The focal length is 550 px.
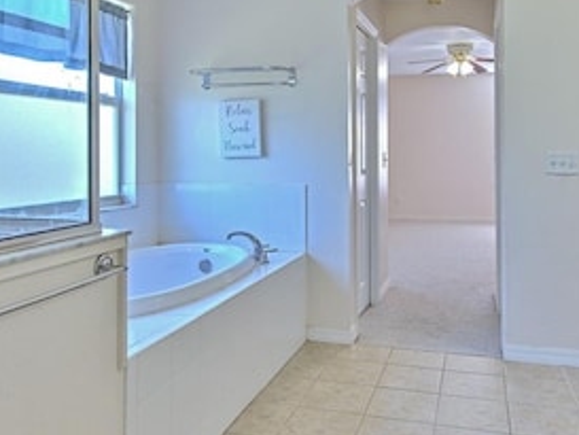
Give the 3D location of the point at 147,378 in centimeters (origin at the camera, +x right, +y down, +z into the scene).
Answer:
(-45, 51, 189)

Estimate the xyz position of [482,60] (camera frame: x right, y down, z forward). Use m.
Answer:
(2.63, -2.14, 7.12)

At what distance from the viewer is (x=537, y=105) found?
288cm

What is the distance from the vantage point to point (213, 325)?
231cm

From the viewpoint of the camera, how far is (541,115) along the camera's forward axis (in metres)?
2.88

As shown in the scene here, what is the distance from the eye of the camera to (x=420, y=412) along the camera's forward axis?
8.35 feet

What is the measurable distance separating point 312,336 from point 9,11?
245 cm

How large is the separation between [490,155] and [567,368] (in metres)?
6.13

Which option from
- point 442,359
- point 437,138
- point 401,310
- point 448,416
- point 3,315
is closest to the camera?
point 3,315

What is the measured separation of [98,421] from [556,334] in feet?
7.93

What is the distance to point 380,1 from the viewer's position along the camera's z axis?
4118 mm

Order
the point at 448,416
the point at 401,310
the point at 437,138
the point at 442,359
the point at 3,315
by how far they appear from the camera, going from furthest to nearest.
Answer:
the point at 437,138 → the point at 401,310 → the point at 442,359 → the point at 448,416 → the point at 3,315

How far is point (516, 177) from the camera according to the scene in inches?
117

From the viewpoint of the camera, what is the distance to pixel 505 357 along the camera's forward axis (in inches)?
122

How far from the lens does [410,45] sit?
637 centimetres

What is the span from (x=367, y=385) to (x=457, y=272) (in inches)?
109

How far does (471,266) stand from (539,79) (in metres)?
2.98

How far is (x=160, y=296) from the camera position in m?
2.34

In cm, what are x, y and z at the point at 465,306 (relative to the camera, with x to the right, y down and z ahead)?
(134, 65, 417)

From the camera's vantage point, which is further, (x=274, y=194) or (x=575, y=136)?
(x=274, y=194)

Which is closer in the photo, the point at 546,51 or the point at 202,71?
the point at 546,51

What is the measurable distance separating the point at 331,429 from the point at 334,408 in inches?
7.6

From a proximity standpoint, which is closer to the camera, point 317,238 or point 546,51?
point 546,51
